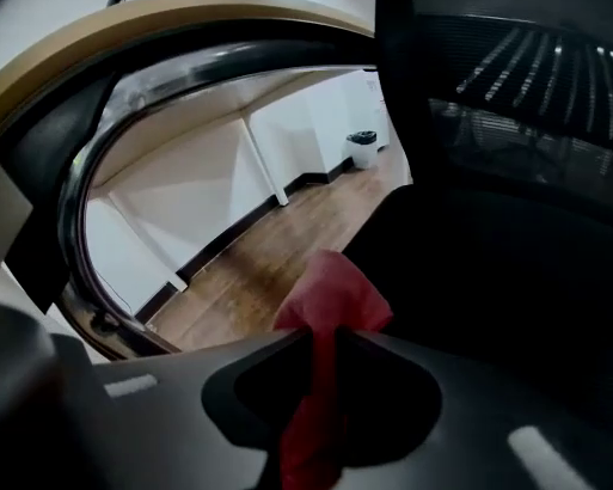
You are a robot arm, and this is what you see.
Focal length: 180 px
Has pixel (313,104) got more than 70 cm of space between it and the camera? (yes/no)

yes

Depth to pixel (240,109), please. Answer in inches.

approximately 36.7 in

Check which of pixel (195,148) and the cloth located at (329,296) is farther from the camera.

pixel (195,148)

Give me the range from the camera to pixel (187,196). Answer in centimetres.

approximately 95.2 cm

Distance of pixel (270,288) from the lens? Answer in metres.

approximately 0.810 m

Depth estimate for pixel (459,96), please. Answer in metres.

approximately 0.112 m

